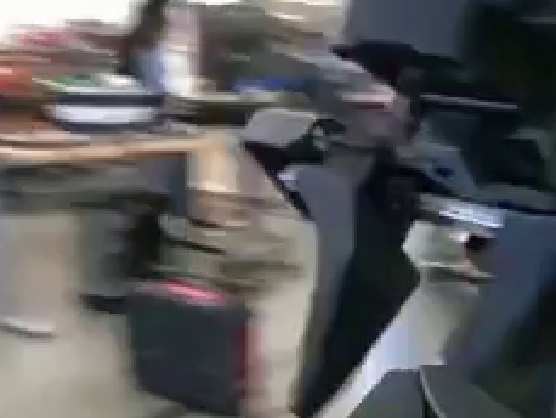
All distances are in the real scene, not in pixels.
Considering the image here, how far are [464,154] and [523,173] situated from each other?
17mm

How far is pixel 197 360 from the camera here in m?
2.935

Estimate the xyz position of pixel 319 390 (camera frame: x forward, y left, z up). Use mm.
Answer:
(240, -13, -56)

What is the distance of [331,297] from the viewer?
0.242 metres

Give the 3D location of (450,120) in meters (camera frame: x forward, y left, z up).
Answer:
(0.222, -0.049, 0.025)

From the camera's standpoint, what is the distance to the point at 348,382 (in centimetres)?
24.3

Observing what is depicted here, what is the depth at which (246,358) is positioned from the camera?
2.830 meters

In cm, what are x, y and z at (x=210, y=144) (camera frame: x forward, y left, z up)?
(418.0, 34.1, 32.5)

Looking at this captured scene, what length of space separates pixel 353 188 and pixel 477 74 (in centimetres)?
6.9

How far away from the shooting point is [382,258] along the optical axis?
0.815 ft

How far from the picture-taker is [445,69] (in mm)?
190

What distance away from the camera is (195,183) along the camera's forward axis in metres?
4.163

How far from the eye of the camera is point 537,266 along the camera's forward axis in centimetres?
20.3

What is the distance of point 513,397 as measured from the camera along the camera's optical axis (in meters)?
0.208
